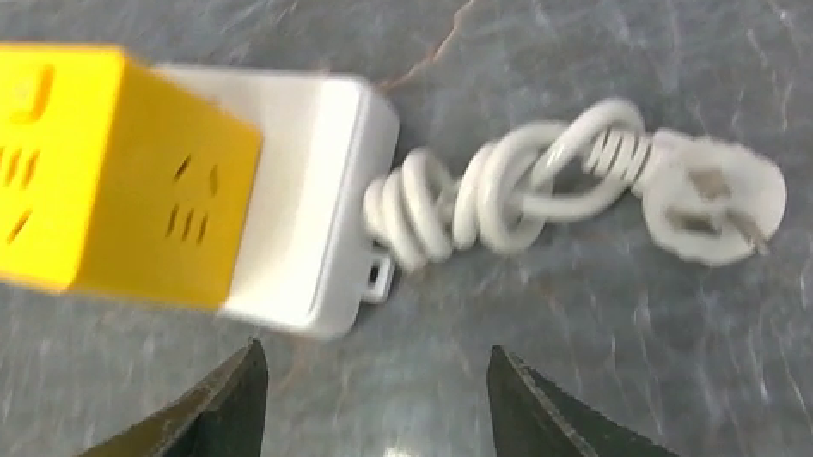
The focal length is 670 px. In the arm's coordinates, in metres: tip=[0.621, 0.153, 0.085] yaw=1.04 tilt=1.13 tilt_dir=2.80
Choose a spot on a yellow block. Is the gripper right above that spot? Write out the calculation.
Yellow block: pixel (90, 176)
Where the gripper would land: (456, 383)
Offset right in the picture ≈ -0.061 m
Offset up in the picture ≈ 0.043 m
Picture right, in the arm's axes = (cos(yaw), sin(yaw)) = (cos(1.04), sin(1.04)) = (0.506, 0.862)
Picture up, in the arm's axes = (-sin(yaw), cos(yaw)) = (-0.862, 0.506)
Move = offset right · picture right + offset up · picture up = -0.061 · (0.506, 0.862) + 0.043 · (-0.862, 0.506) = (-0.068, -0.031) m
Target = tip + move = (0.621, 0.153) + (-0.068, -0.031) = (0.553, 0.122) m
Distance to move = √((-0.068)² + (-0.031)²) = 0.075 m
Lined up (within 0.02 m)? 0.075 ≥ 0.02, so no
